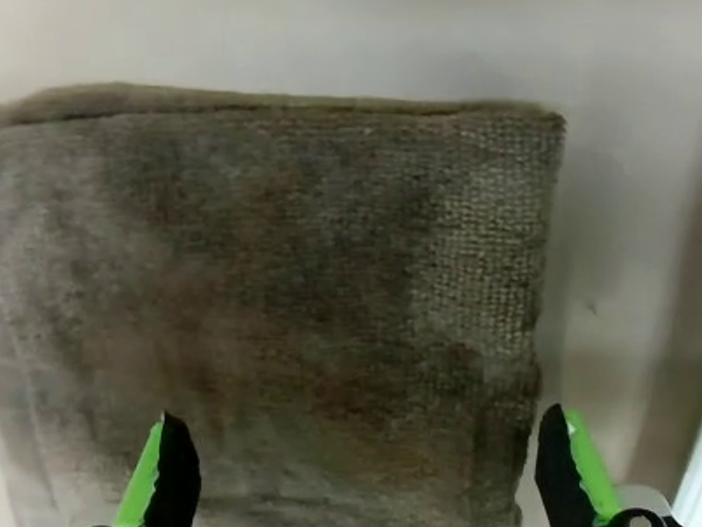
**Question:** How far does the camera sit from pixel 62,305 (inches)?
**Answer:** It's roughly 7.0 in from the lens.

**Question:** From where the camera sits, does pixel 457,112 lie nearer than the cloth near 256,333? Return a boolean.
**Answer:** true

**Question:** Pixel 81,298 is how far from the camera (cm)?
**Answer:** About 17.7 cm.

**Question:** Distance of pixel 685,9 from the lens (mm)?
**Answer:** It's roughly 122 mm from the lens.

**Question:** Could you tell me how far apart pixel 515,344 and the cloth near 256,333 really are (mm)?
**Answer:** 68 mm or so.

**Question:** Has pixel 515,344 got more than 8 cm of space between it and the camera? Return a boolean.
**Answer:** true

